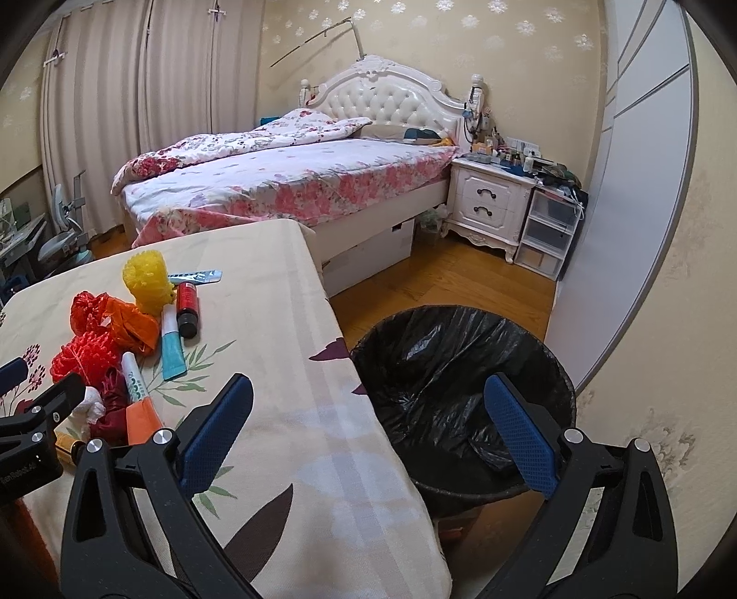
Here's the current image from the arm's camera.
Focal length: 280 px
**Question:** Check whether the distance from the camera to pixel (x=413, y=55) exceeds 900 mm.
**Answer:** Yes

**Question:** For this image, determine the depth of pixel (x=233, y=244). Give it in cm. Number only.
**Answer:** 37.0

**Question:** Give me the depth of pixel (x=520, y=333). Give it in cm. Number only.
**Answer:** 35.0

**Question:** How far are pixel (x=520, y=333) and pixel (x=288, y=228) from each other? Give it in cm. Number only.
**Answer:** 37.2

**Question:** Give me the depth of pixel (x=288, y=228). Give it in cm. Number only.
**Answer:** 41.5

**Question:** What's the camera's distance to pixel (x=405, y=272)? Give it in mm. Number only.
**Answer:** 1499

